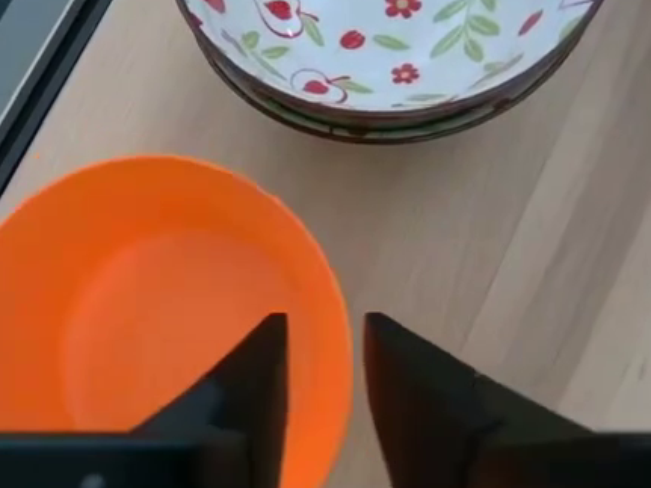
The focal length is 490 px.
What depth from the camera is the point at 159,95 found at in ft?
0.79

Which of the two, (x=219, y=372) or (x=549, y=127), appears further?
(x=549, y=127)

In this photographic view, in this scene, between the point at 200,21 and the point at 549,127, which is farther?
the point at 549,127

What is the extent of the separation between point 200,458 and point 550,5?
160 mm

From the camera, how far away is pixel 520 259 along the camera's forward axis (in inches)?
8.61

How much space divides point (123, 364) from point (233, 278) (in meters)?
0.06

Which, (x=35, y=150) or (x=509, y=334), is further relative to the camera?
(x=35, y=150)

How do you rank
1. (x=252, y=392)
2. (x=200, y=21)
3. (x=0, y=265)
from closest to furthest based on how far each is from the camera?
(x=252, y=392), (x=200, y=21), (x=0, y=265)

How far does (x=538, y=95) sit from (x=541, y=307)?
0.10 metres

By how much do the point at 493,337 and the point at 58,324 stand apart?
0.18m

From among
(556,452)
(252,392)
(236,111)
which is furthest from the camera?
(236,111)

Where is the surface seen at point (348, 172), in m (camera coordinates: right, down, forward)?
(0.010, -0.033, 0.229)

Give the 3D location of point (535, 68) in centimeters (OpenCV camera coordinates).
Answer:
(5.4, -4.5, 13.2)

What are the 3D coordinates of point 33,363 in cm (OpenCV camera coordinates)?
(-11.9, 4.9, 18.8)

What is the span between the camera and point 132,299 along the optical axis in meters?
0.21

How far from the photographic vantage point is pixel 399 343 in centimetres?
8.7

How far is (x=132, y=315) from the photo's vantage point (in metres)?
0.21

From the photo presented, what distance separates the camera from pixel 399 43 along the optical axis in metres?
0.18

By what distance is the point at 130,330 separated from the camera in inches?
8.17

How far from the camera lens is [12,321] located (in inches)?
7.03

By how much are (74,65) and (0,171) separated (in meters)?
0.07

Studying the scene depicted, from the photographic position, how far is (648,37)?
0.23 m

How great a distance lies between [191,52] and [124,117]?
0.154ft
